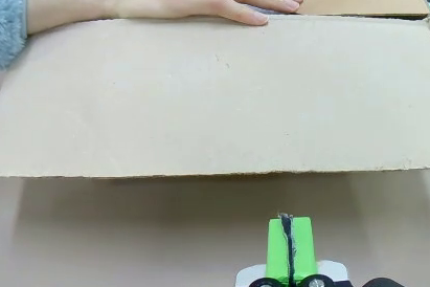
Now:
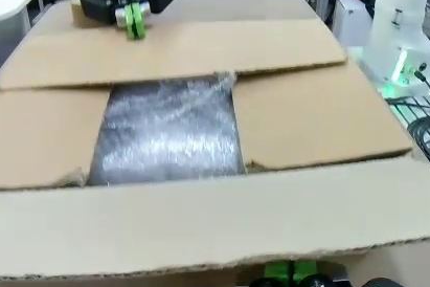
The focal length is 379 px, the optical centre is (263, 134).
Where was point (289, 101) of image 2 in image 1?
out of view
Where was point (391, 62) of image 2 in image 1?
out of view
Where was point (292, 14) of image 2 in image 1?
out of view
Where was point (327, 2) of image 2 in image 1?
out of view
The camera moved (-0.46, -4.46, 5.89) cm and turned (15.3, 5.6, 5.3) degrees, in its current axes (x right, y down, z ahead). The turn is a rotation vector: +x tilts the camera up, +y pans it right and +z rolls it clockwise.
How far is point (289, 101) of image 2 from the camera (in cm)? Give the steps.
In image 1: out of view, so can't triangulate
Estimated depth: about 30.3 cm
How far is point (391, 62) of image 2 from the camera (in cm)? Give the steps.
In image 1: out of view, so can't triangulate
Estimated depth: about 78.6 cm
